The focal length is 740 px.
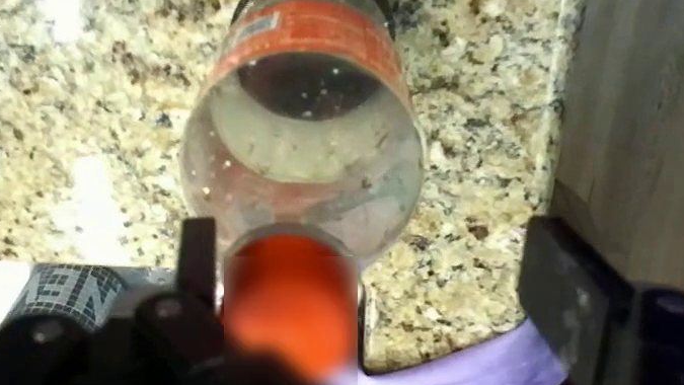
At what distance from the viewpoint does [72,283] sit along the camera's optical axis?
1.896 ft

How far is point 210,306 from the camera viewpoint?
124 mm

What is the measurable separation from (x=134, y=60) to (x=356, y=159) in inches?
7.46

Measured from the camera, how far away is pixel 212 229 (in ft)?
0.49

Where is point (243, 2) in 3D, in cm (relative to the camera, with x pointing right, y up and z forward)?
(-4.2, 8.1, 31.5)

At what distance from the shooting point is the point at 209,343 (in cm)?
11.0

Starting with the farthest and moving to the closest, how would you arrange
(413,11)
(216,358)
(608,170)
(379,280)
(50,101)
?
(608,170), (379,280), (50,101), (413,11), (216,358)

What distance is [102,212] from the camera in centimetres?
40.4

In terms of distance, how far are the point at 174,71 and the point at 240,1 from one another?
62mm

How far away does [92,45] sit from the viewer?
356mm

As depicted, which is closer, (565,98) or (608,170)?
(565,98)

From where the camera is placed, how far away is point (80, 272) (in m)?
0.59

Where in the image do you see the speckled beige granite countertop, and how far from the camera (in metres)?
(479, 74), 0.362 metres

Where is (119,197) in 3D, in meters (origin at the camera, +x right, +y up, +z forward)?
(-0.123, -0.003, 0.399)

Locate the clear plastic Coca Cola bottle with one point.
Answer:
[303,145]

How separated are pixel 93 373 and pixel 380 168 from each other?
124 mm

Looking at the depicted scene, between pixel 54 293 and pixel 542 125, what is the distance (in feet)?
1.29

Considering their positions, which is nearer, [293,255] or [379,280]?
[293,255]

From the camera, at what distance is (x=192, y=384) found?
3.83 inches
